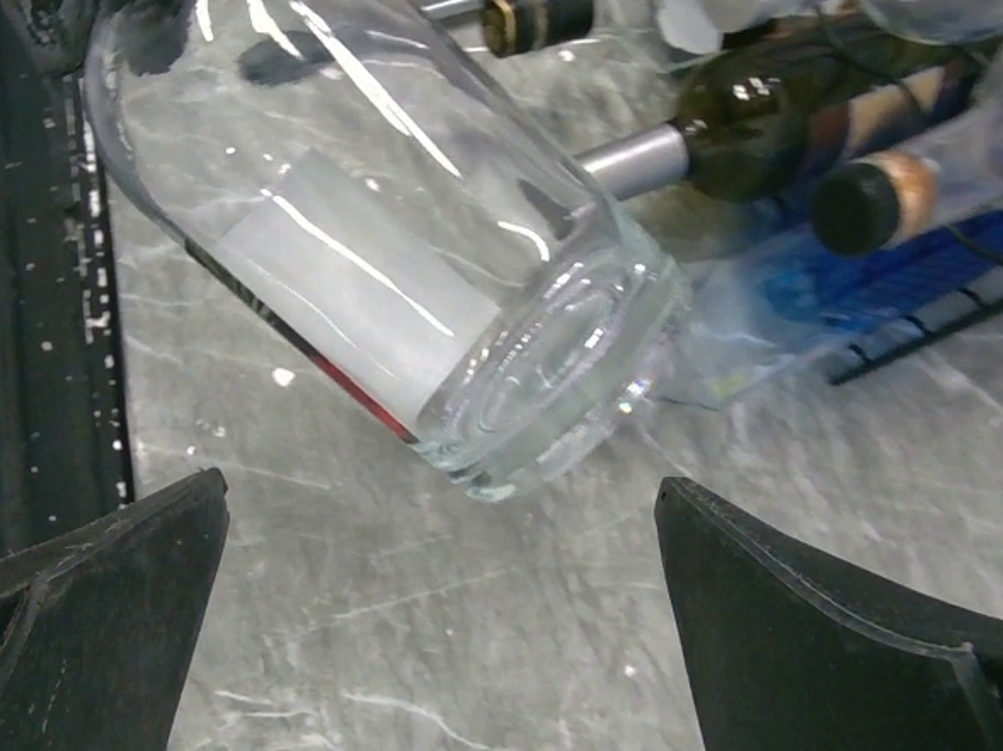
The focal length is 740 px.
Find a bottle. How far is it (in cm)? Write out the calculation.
Location: (332, 181)
Edges: (267, 322), (488, 80)
Apparent size = sqrt((488 - 267)^2 + (322 - 80)^2) = 328 px
True size ≈ 8.6 cm
Distance = focal length * true size / apparent size = 740 * 8.6 / 328 = 19.4 cm
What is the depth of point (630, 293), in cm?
19.0
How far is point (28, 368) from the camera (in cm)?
34.5
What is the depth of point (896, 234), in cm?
22.7
